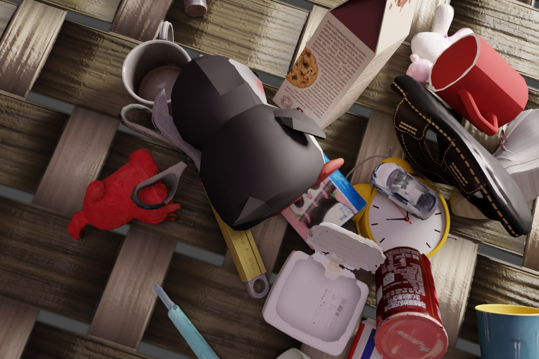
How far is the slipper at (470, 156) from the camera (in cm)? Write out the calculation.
Edges: (391, 86), (530, 231)
Real span across the line of sight ≈ 23.8 cm
Apparent span = √((530 − 391)² + (231 − 86)²) = 201 px
Focal length ≈ 460 px
Distance = focal length × real span ÷ apparent span = 460 × 23.8 ÷ 201 = 54.5 cm
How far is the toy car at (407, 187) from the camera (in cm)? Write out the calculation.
Edges: (374, 168), (434, 211)
Real span across the line of sight ≈ 8.8 cm
Apparent span = √((434 − 374)² + (211 − 168)²) = 74 px
Distance = focal length × real span ÷ apparent span = 460 × 8.8 ÷ 74 = 54.7 cm
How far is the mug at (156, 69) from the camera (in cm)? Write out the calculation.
Edges: (129, 94), (182, 47)
Real span across the line of sight ≈ 8.9 cm
Apparent span = √((182 − 129)² + (94 − 47)²) = 71 px
Distance = focal length × real span ÷ apparent span = 460 × 8.9 ÷ 71 = 57.7 cm
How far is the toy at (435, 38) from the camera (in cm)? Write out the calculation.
Edges: (467, 27), (417, 81)
Real span across the line of sight ≈ 10.3 cm
Apparent span = √((467 − 417)² + (81 − 27)²) = 74 px
Distance = focal length × real span ÷ apparent span = 460 × 10.3 ÷ 74 = 64.0 cm
